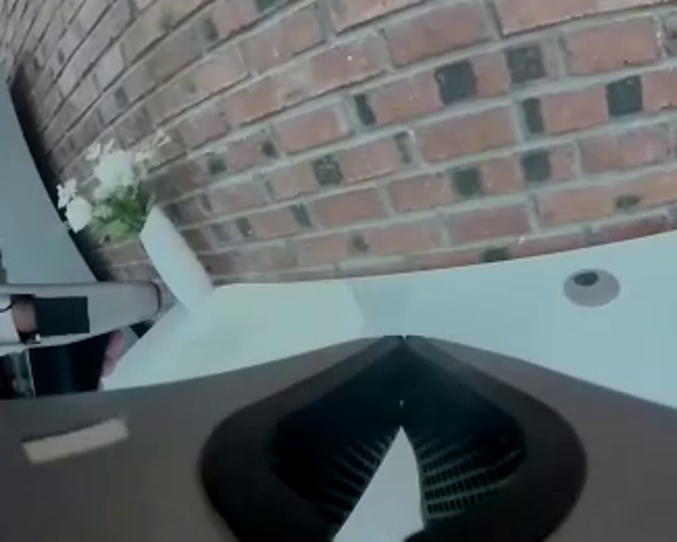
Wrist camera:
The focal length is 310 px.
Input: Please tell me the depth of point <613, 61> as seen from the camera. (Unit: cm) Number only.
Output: 18.8
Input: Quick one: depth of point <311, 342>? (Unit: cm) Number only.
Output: 43.3
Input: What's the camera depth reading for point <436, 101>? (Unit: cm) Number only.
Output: 29.2
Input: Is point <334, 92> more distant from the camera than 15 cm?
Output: yes
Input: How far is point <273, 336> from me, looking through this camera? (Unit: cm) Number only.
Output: 47.7
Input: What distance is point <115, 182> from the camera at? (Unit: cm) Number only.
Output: 42.8
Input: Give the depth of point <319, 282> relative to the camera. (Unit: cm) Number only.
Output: 53.3
